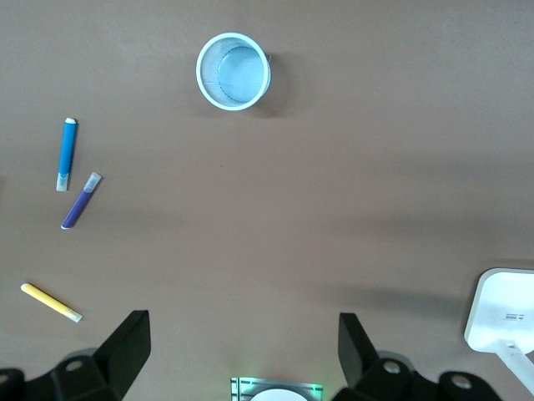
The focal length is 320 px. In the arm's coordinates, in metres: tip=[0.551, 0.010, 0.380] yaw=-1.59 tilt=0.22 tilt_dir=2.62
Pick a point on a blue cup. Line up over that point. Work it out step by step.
Blue cup: at (234, 71)
Spot straight below the gripper: (284, 166)
Offset right in the picture ≈ -0.074 m
Offset up in the picture ≈ 0.146 m
Picture right, in the arm's axes = (cos(yaw), sin(yaw)) = (cos(-1.59), sin(-1.59)) = (-0.019, -1.000)
Picture up, in the arm's axes = (-sin(yaw), cos(yaw)) = (1.000, -0.019)
Move = offset right · picture right + offset up · picture up = -0.074 · (-0.019, -1.000) + 0.146 · (1.000, -0.019) = (0.147, 0.071) m
Target = tip + move = (0.551, 0.010) + (0.147, 0.071) = (0.698, 0.081) m
Distance to move = √(0.147² + 0.071²) = 0.163 m
Already lined up (within 0.02 m)? 0.163 ≥ 0.02, so no
